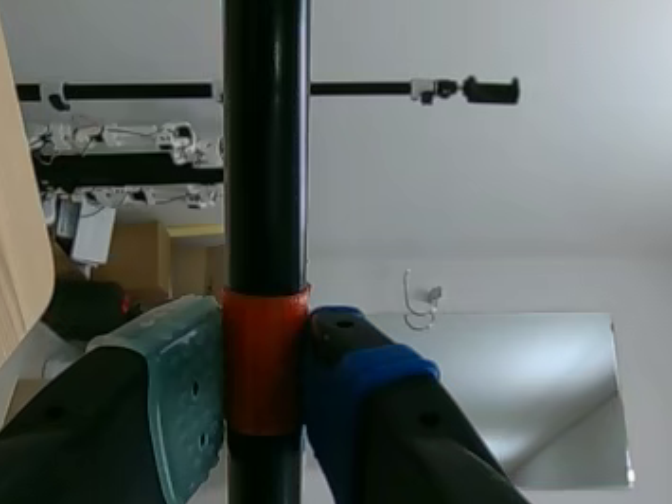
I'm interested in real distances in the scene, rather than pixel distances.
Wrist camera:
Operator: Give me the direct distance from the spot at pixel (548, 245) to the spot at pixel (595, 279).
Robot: 21.1 cm
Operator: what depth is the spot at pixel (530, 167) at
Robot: 215.2 cm
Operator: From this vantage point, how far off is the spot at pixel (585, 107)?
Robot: 189.4 cm
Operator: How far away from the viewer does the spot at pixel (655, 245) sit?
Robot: 249.6 cm
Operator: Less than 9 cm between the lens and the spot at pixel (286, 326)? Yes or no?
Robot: no
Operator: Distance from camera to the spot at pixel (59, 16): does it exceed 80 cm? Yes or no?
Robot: yes
